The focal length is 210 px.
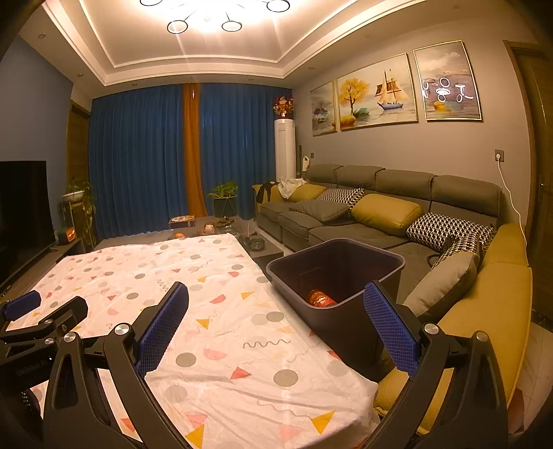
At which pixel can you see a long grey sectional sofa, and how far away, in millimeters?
(400, 184), 1691 millimeters

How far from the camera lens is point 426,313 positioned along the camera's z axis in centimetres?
43.8

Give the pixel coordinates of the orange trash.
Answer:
(320, 297)

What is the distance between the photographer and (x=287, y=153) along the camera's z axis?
3392 mm

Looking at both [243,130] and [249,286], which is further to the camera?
[243,130]

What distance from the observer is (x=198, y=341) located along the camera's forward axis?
0.969ft

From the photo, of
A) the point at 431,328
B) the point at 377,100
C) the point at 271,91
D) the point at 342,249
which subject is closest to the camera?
the point at 431,328

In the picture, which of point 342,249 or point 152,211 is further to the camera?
point 152,211

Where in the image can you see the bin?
[380, 276]

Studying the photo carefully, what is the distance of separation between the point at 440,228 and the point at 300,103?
3193mm

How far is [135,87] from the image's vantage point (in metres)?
2.359

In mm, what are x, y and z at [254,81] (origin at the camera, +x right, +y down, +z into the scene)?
(-365, -2492, 3073)

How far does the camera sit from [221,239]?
78.1cm

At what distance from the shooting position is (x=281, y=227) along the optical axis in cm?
231.2

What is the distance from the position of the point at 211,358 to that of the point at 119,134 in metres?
3.657

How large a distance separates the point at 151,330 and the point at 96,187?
376.8 centimetres

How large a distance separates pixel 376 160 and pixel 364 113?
603mm

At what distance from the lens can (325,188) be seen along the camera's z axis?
2.585 m

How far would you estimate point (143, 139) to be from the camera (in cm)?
270.1

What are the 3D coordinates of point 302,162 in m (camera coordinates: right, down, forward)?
(0.467, -1.077, 3.512)
